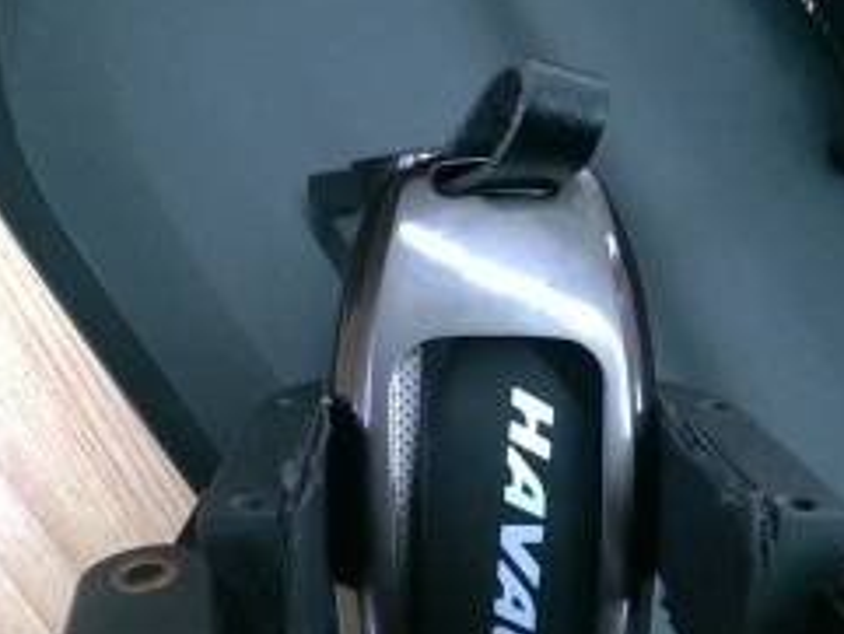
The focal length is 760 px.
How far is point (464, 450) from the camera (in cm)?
8.2
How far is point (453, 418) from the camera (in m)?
0.082
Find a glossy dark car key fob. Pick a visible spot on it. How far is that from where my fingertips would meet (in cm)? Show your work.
Where the fingertips would meet: at (486, 443), depth ≈ 11.2 cm
Glossy dark car key fob: at (492, 530), depth ≈ 8.3 cm
Forward = object depth − fingertip depth = 8.3 − 11.2 = -2.9 cm
Right of the fingertips ≈ -0.2 cm
Down from the fingertips ≈ 0.8 cm
Total distance = √(forward² + right² + down²) = √((-2.9)² + (-0.2)² + 0.8²) = 3.0 cm
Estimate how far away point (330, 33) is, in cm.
14.9
